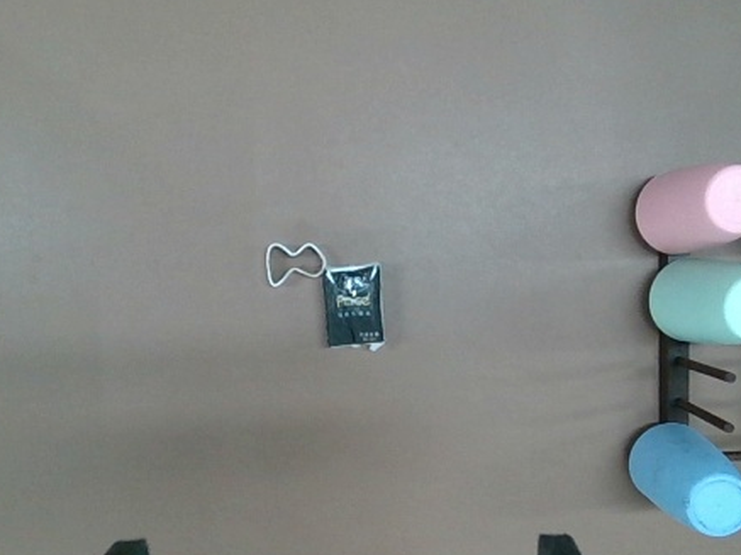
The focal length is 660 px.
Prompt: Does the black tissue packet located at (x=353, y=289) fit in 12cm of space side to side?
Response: Yes

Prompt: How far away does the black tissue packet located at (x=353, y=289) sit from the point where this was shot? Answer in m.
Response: It's 0.598m away.

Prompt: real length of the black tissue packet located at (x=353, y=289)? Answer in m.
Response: I'd put the black tissue packet located at (x=353, y=289) at 0.072m.

